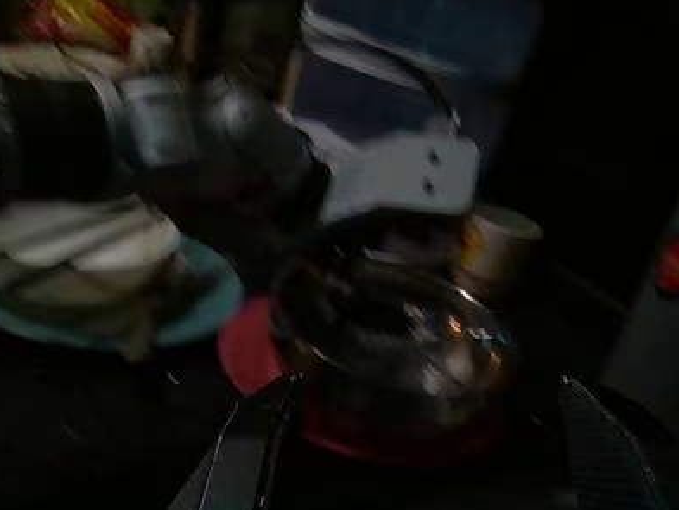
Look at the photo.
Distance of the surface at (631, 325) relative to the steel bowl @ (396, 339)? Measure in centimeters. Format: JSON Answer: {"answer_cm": 17.2}
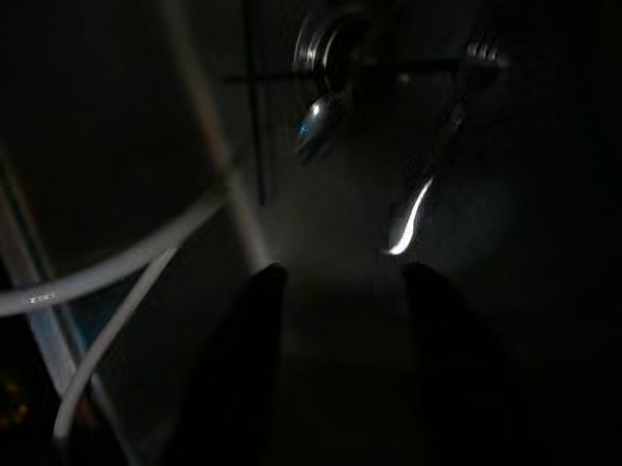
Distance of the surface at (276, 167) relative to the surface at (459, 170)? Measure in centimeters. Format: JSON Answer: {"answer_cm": 15.4}
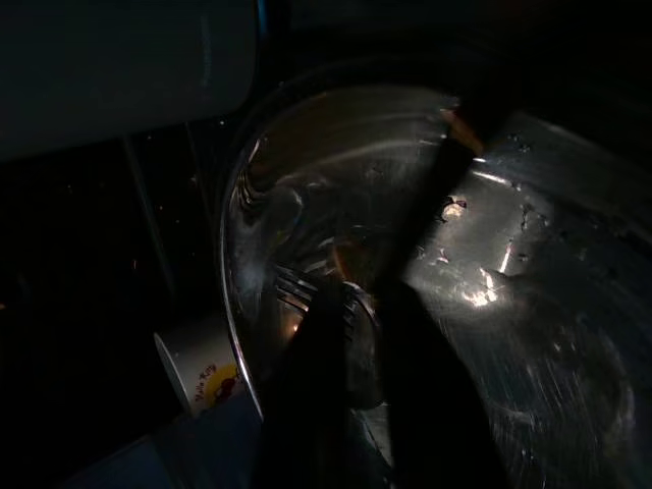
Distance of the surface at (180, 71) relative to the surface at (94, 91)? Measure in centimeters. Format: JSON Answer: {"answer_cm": 4.2}
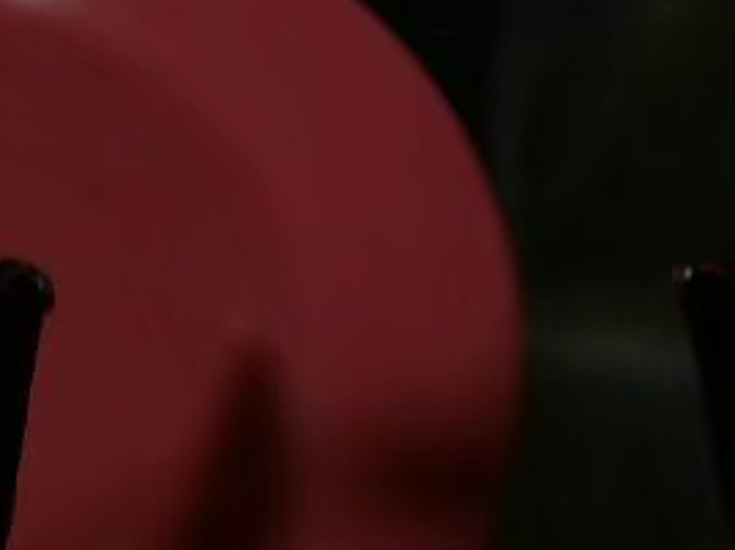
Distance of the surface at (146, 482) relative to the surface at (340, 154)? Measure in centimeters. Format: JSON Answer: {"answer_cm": 7.4}
